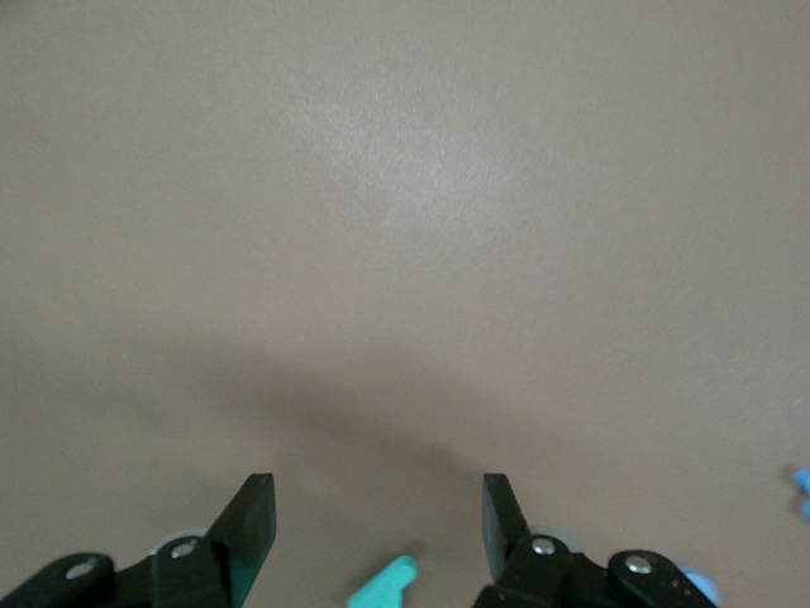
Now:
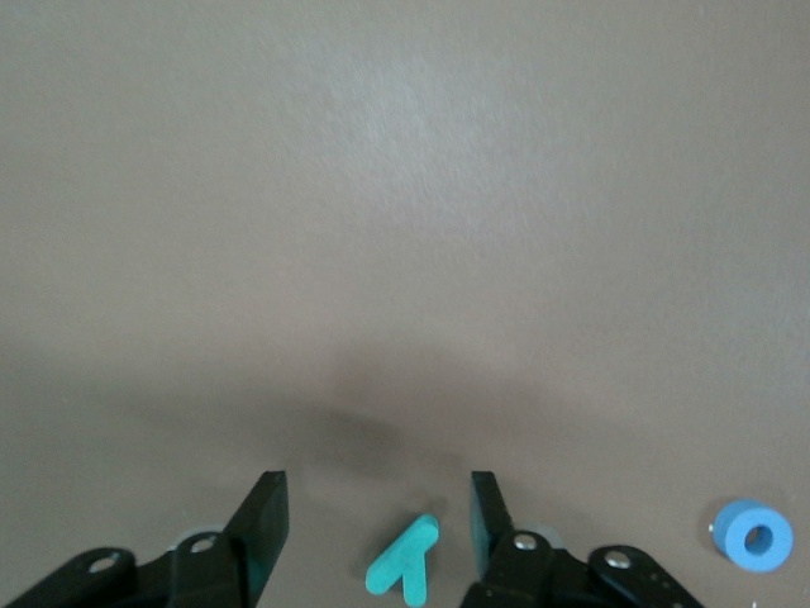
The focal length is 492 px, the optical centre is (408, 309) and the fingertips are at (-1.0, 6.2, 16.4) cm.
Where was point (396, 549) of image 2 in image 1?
[376, 584]
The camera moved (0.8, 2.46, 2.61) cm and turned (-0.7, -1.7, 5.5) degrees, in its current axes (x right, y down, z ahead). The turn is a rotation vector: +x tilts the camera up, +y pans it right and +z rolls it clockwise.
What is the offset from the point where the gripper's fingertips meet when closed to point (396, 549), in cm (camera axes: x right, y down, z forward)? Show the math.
Match in image 1: (376, 584)
Lens distortion: small
With the camera's turn undone = (376, 584) rotated by (0.7, 1.7, -5.5) degrees = (417, 577)
Parallax in y = 577 - 549 = 28 px
Pixels from centre = 577 - 309 = 268 px
Depth = (focal length * move down - pixels from centre * move ahead) / parallax = (492 * 2.46 - 268 * 2.61) / 28 = (1210.32 - 699.48) / 28 = 510.84 / 28 = 18.2 cm
Right of the camera = (x - centre x) * depth / focal length = (396 - 408) * 18.2 / 492 = -0.4 cm
Down from the camera = (y - centre y) * depth / focal length = (549 - 309) * 18.2 / 492 = 8.9 cm
From the fingertips = (right, down, depth) - fingertips = (-0.4, 8.9, 18.2) - (-1.0, 6.2, 16.4) = (0.6, 2.7, 1.8) cm
Between the fingers? no
